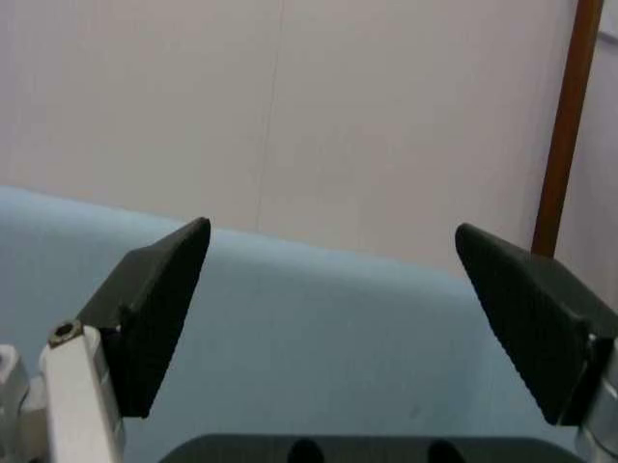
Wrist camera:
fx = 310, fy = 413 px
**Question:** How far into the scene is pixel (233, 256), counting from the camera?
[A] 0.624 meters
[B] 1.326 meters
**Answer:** A

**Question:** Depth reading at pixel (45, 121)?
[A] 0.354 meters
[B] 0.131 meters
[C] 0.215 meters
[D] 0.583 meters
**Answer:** D

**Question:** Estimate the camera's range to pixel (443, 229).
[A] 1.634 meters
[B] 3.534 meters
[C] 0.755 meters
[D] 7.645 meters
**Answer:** C

